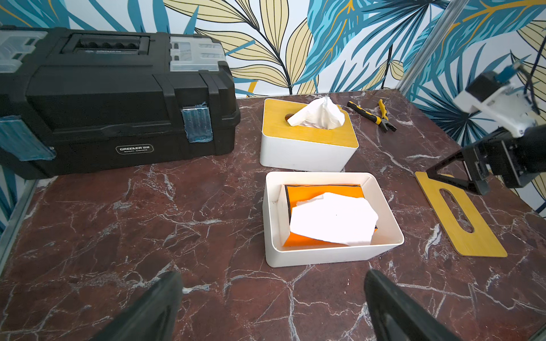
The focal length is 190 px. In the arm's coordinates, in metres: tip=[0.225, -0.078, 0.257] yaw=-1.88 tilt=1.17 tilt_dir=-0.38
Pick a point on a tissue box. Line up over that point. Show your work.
Tissue box: at (300, 148)
Going straight down, the gripper lands at: (242, 319)
Gap right in the image ≈ 0.091 m
Gap up in the image ≈ 0.275 m
Image right, in the arm's axes = (cos(yaw), sin(yaw)) = (cos(-1.88), sin(-1.88)) = (-0.304, -0.953)
Image up, in the arm's axes = (-sin(yaw), cos(yaw)) = (0.953, -0.304)
Move = gap right × image right + gap up × image up = 0.091 × (-0.304, -0.953) + 0.275 × (0.953, -0.304) = (0.234, -0.170) m
New position = tip + move = (0.225, -0.078) + (0.234, -0.170) = (0.459, -0.248) m
Length of the move = √(0.234² + (-0.170)²) = 0.289 m
Lined up to begin with (within 0.02 m)? 0.289 ≥ 0.02, so no
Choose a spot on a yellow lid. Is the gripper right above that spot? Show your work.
Yellow lid: at (275, 128)
Going straight down, the gripper lands at: (242, 319)
Gap right in the image ≈ 0.034 m
Gap up in the image ≈ 0.300 m
Image right, in the arm's axes = (cos(yaw), sin(yaw)) = (cos(-1.88), sin(-1.88)) = (-0.304, -0.953)
Image up, in the arm's axes = (-sin(yaw), cos(yaw)) = (0.953, -0.304)
Move = gap right × image right + gap up × image up = 0.034 × (-0.304, -0.953) + 0.300 × (0.953, -0.304) = (0.276, -0.124) m
New position = tip + move = (0.225, -0.078) + (0.276, -0.124) = (0.501, -0.202) m
Length of the move = √(0.276² + (-0.124)²) = 0.303 m
Lined up (within 0.02 m)? 0.303 ≥ 0.02, so no
